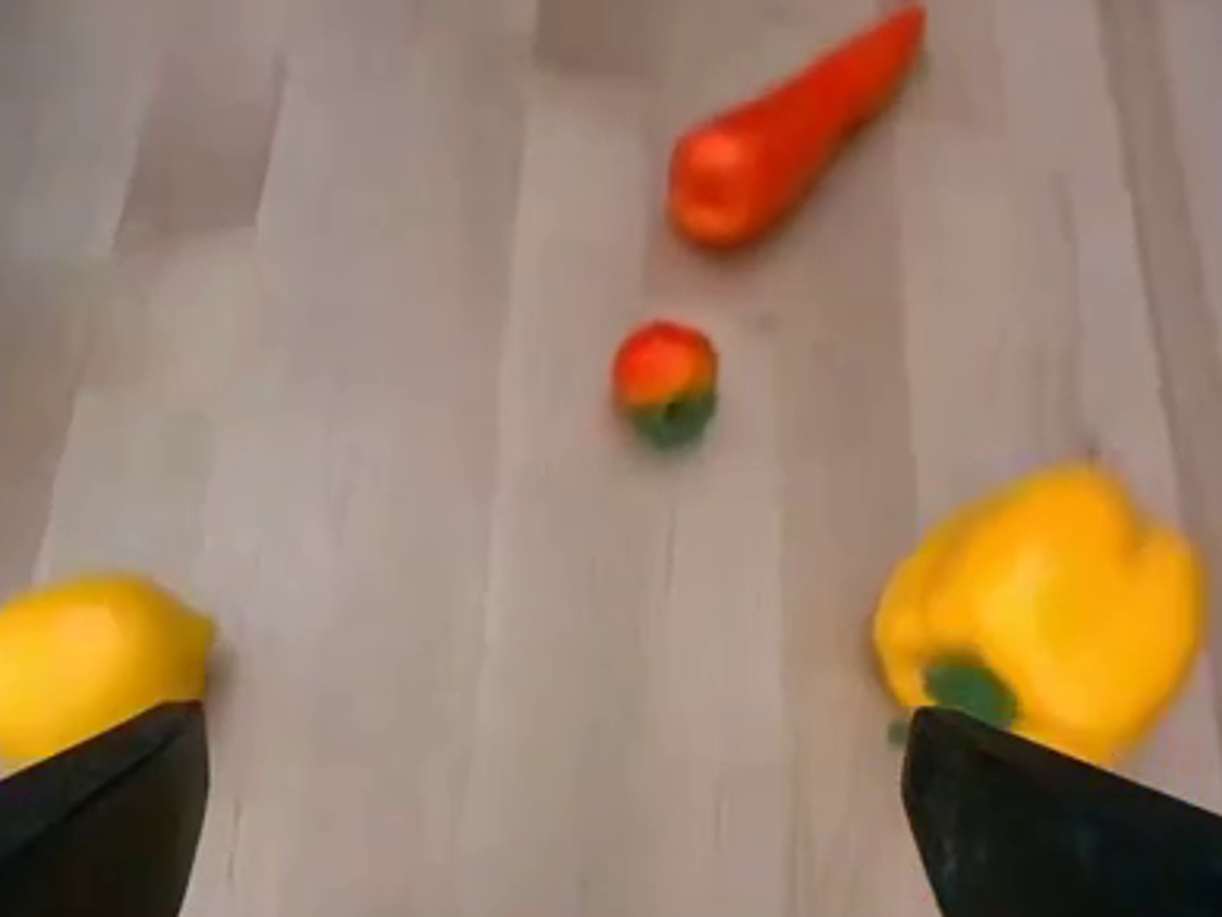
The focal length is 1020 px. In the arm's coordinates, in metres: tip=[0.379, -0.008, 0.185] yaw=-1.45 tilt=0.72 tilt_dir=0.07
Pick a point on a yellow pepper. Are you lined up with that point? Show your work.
Yellow pepper: at (1040, 609)
Where the gripper would land if lowered vertically: (472, 895)
Gap right in the picture ≈ 0.140 m
Gap up in the picture ≈ 0.064 m
Picture right, in the arm's axes = (cos(yaw), sin(yaw)) = (cos(-1.45), sin(-1.45)) = (0.121, -0.993)
Picture up, in the arm's axes = (-sin(yaw), cos(yaw)) = (0.993, 0.121)
Move = gap right × picture right + gap up × picture up = 0.140 × (0.121, -0.993) + 0.064 × (0.993, 0.121) = (0.080, -0.131) m
New position = tip + move = (0.379, -0.008) + (0.080, -0.131) = (0.459, -0.139) m
Distance to move = √(0.080² + (-0.131)²) = 0.153 m
Lined up (within 0.02 m)? 0.153 ≥ 0.02, so no
